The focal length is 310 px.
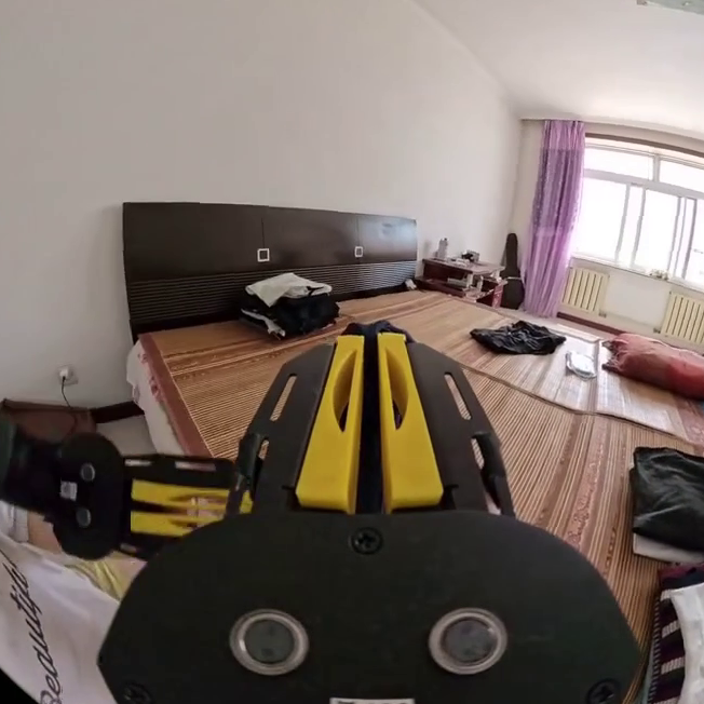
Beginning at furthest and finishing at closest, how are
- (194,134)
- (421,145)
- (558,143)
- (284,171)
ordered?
(558,143) → (421,145) → (284,171) → (194,134)

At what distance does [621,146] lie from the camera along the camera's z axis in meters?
2.839

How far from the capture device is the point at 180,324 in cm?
185.1

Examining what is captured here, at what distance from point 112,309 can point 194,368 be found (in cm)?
87.2

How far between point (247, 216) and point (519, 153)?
487.6cm

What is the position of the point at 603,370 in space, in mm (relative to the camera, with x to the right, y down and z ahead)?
(1442, 171, 1418)

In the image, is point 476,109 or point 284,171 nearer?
point 284,171

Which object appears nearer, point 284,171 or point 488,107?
point 284,171

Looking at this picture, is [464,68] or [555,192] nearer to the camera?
[464,68]

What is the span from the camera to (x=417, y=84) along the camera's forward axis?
224.6 cm

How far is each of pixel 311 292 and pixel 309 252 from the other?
686mm

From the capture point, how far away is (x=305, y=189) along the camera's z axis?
2.105 m

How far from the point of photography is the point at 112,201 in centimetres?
134.4

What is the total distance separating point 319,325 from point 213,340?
63.1 centimetres

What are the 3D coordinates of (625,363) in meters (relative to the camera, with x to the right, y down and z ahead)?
(1.579, 0.139, 1.350)

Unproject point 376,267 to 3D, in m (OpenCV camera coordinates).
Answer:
(0.223, -0.785, 2.768)

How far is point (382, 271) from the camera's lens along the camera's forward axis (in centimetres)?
284.3

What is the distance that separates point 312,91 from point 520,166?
4.210m

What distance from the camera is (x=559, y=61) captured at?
1.884m

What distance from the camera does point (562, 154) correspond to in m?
3.519

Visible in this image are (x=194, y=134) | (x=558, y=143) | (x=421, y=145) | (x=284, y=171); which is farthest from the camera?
(x=558, y=143)

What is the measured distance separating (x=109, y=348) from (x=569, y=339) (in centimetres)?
323.7

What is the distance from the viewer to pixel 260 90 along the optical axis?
1533 mm
